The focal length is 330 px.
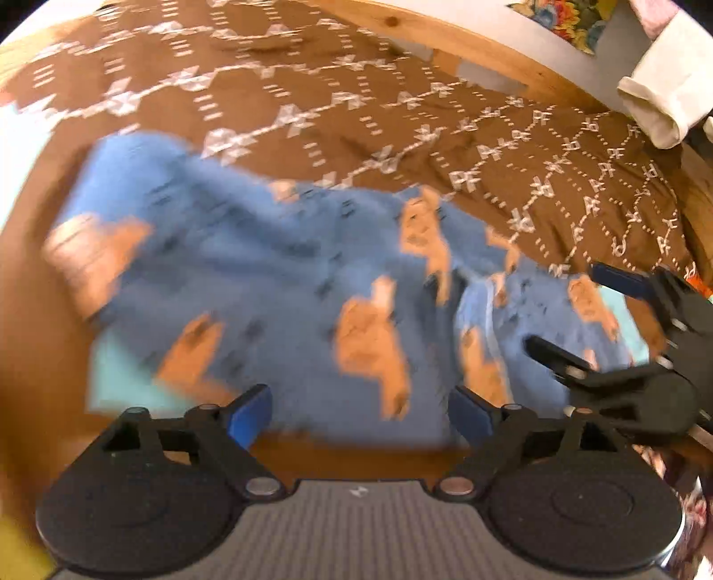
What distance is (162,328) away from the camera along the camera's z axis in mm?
144

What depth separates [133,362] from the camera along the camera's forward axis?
0.126 meters

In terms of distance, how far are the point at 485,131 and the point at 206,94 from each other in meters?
0.387

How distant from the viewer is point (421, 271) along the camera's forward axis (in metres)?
0.260

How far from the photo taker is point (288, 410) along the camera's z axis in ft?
0.551

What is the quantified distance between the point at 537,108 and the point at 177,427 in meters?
0.649

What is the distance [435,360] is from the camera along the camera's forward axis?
0.216 m

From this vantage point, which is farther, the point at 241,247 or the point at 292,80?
the point at 292,80

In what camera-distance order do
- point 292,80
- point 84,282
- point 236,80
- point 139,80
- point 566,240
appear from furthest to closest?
point 566,240, point 292,80, point 236,80, point 139,80, point 84,282

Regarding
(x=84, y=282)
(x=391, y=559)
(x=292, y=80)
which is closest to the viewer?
(x=391, y=559)

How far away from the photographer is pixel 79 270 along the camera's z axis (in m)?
0.119

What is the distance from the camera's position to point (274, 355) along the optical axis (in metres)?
0.176

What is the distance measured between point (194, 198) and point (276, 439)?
0.149 meters

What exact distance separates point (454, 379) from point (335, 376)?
0.268 ft

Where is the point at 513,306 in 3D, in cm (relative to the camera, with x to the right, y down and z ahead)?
(13.6, 0.0, 27.0)

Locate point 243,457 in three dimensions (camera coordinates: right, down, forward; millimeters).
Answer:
(-27, 35, 68)

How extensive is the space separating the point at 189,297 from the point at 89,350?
0.063 meters

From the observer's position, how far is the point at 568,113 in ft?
1.401

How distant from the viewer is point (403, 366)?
20.9 centimetres

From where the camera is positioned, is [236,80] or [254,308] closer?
[254,308]

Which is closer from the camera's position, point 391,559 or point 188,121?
point 391,559

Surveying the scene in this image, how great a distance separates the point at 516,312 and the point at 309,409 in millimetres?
197

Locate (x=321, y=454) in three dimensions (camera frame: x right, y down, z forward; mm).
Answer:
(-21, 80, 166)
